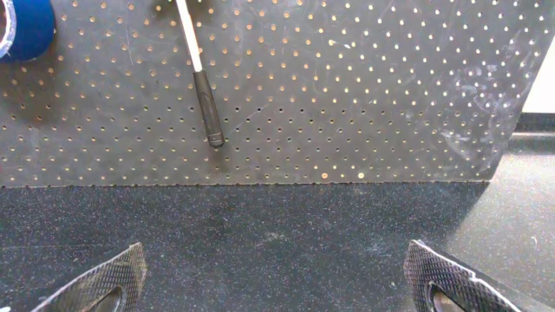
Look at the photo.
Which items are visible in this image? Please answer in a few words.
Perforated board, handled tool, blue roll, speckled surface, gripper fingers
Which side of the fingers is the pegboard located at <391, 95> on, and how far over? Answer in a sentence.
The left/right gap between the gripper fingers and the pegboard located at <391, 95> measures 13.7 centimeters to the right.
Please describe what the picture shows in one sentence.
The picture shows a dark perforated board above a dark speckled surface, with a tool that has a black handle and a pale shaft against the board, part of a roll in the upper left corner, and two mesh-textured gripper fingers at the bottom edge.
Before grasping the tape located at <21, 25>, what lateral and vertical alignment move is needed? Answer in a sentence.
Relative to where the gripper currently aims, the tape located at <21, 25> lies 22.1 centimeters to the left and 6.0 centimeters up.
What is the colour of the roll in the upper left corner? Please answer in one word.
Blue
